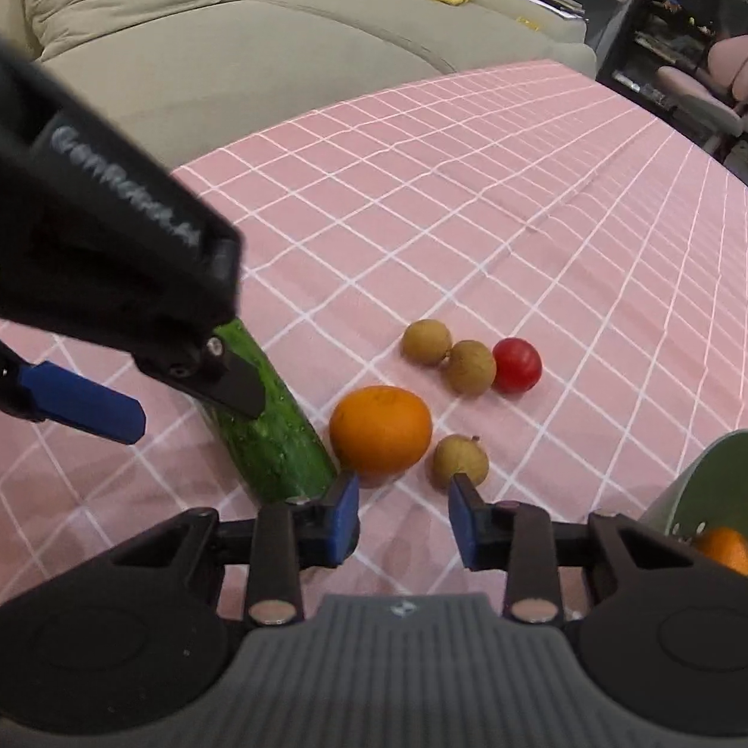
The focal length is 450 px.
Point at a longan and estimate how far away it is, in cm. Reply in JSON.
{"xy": [461, 459], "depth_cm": 19.1}
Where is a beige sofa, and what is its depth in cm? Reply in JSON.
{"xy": [233, 48], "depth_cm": 43.8}
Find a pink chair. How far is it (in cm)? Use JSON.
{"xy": [728, 90], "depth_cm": 132.6}
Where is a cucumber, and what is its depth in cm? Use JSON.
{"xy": [281, 453], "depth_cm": 15.9}
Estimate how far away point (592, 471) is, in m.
0.224
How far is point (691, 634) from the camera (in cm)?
4.5
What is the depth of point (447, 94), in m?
0.456
